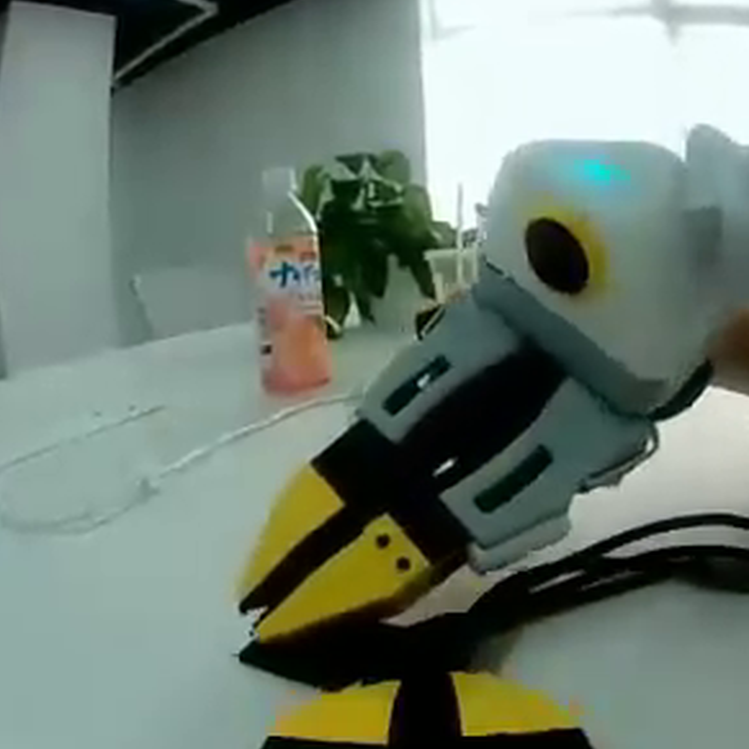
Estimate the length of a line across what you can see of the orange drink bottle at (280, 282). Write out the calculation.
Physical size ≈ 5.6 cm
Endpoints: (256, 285), (320, 279)
Size in the image = sqrt((320 - 256)^2 + (285 - 279)^2) = 64 px
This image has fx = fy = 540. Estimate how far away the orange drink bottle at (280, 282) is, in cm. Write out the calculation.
Depth = focal length * physical size / size in the image = 540 * 5.6 / 64 = 47.2 cm
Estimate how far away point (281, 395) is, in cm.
47.4
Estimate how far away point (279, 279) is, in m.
0.438
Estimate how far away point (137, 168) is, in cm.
317.0
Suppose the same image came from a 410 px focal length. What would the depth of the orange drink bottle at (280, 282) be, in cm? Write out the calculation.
Depth = focal length * physical size / size in the image = 410 * 5.6 / 64 = 35.9 cm
